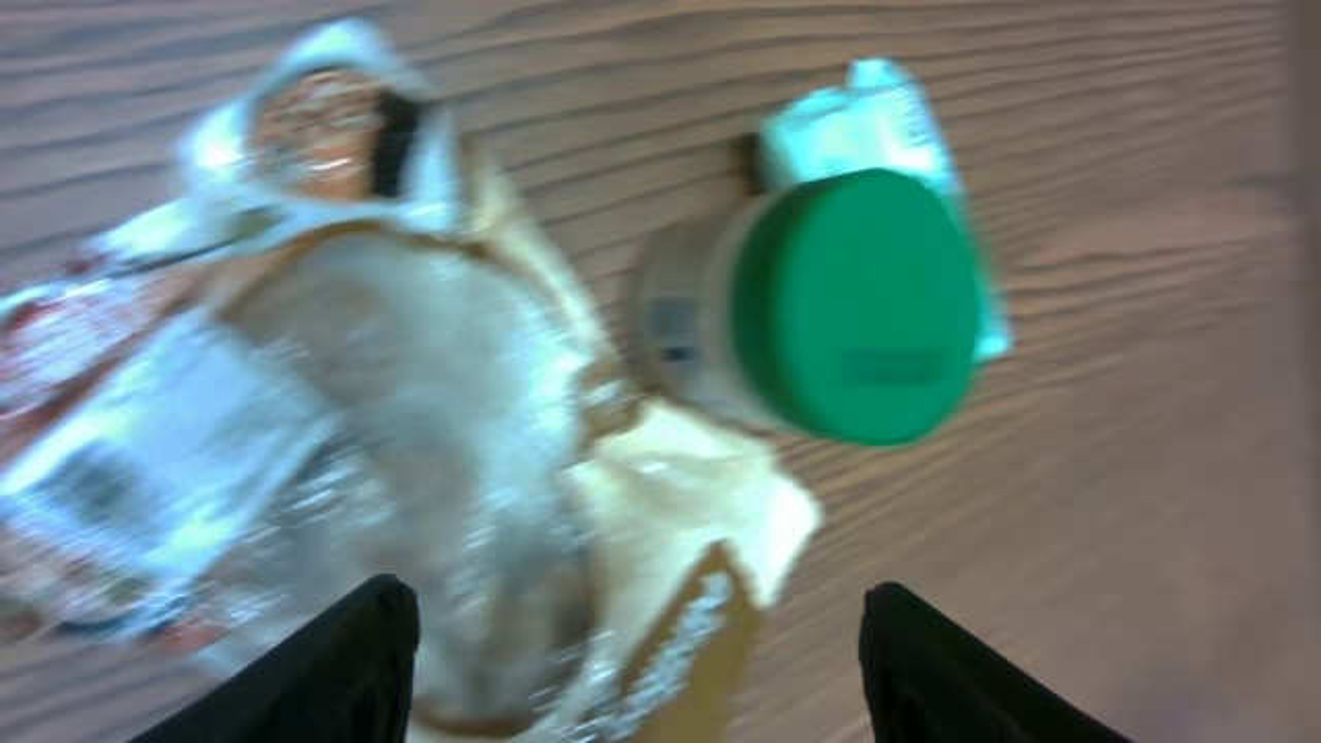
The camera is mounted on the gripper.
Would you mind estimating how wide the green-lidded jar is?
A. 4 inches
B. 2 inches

B. 2 inches

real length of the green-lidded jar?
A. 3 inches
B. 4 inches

B. 4 inches

